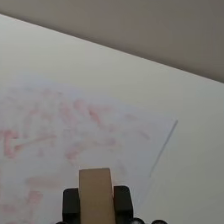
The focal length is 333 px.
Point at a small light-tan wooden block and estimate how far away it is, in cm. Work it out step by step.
Position in the image: (97, 217)
Endpoints: (80, 218), (114, 215)
Span in pixels = sqrt((114 - 80)^2 + (218 - 215)^2) = 34 px
Real span: about 1.6 cm
Distance = focal length * real span / span in pixels = 333 * 1.6 / 34 = 15.7 cm
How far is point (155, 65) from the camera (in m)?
0.46
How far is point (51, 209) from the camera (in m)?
0.27
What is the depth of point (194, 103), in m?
0.39
